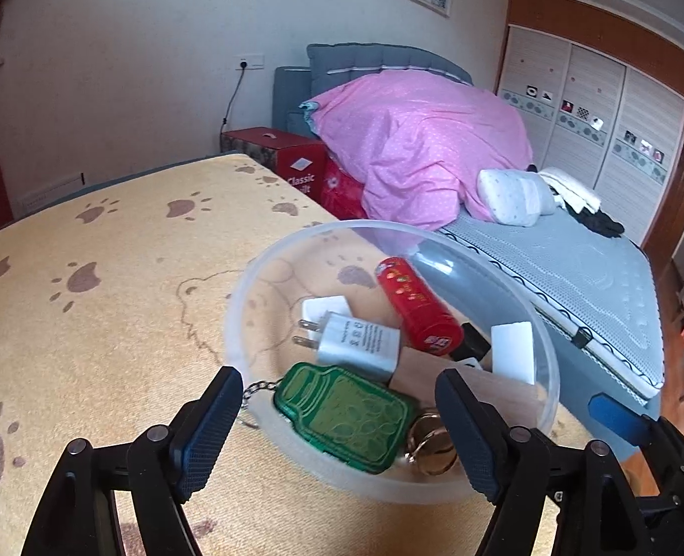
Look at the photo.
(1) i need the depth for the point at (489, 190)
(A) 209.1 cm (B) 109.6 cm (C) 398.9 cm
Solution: (B) 109.6 cm
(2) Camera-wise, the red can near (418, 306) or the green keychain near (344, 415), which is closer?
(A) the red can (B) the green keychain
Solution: (B) the green keychain
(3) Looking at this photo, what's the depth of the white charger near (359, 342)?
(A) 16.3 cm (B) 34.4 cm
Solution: (A) 16.3 cm
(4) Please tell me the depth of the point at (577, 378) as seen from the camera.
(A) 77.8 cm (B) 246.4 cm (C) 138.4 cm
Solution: (A) 77.8 cm
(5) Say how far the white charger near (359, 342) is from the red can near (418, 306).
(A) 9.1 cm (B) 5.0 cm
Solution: (B) 5.0 cm
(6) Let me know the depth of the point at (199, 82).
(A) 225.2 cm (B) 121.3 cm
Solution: (B) 121.3 cm
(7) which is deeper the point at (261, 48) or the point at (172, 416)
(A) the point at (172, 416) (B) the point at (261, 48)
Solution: (B) the point at (261, 48)
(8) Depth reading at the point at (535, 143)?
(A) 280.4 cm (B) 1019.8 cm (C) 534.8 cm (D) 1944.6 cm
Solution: (A) 280.4 cm
